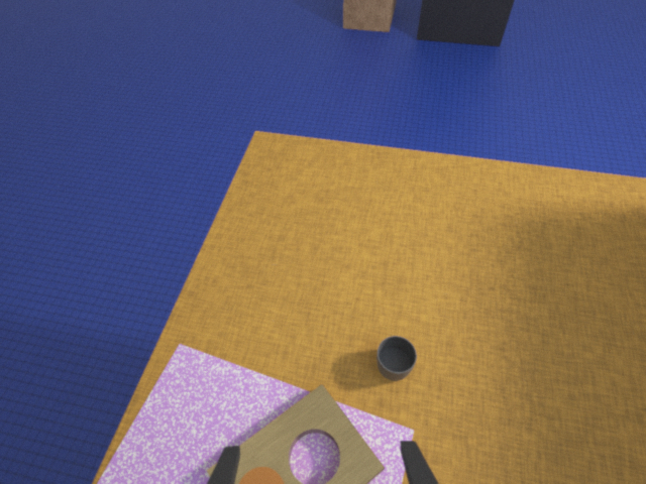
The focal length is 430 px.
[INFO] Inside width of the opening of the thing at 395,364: 0.038 meters
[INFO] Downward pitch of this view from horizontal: 54 deg
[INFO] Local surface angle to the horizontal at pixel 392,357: 0 deg
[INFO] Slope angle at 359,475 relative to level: 0 deg
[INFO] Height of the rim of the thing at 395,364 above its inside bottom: 0.027 meters
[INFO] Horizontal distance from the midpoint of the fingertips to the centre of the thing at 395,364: 0.152 meters
